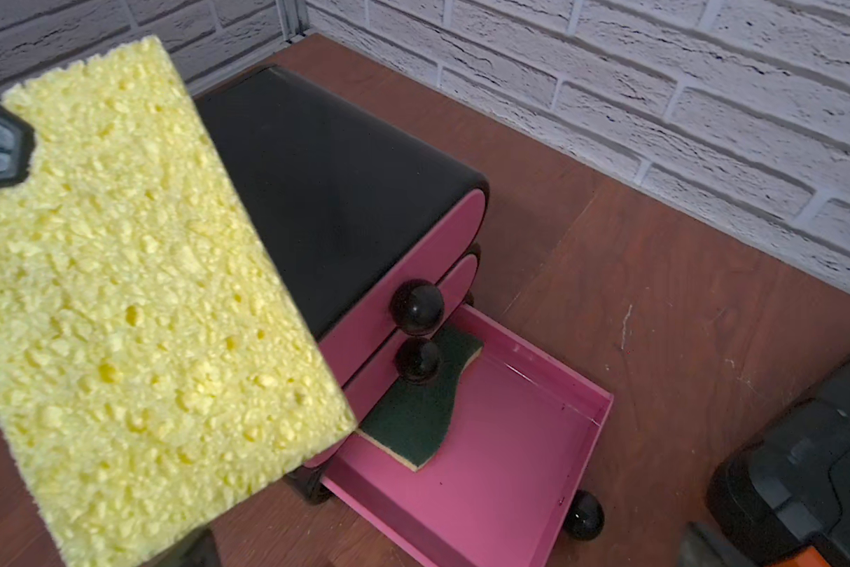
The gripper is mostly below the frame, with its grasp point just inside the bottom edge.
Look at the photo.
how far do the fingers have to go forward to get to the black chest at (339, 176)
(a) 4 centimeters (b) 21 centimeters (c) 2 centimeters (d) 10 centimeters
(b)
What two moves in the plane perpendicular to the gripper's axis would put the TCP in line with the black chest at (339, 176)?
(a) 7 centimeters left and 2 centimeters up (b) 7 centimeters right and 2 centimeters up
(a)
